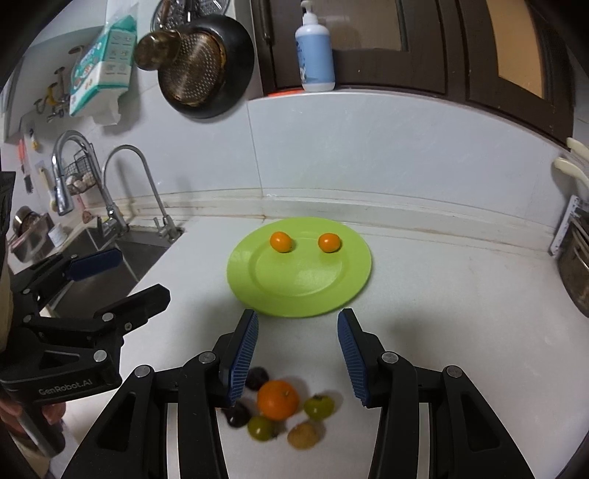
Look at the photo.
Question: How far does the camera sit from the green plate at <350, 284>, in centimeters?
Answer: 29.3 centimeters

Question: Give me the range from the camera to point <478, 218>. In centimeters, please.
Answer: 33.4 centimeters

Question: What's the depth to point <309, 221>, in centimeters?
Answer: 41.1 centimeters

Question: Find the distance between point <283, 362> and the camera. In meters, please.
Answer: 0.233 meters

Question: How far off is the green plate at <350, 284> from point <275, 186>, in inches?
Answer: 10.0 inches

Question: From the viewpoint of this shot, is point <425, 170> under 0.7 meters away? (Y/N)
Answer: Y

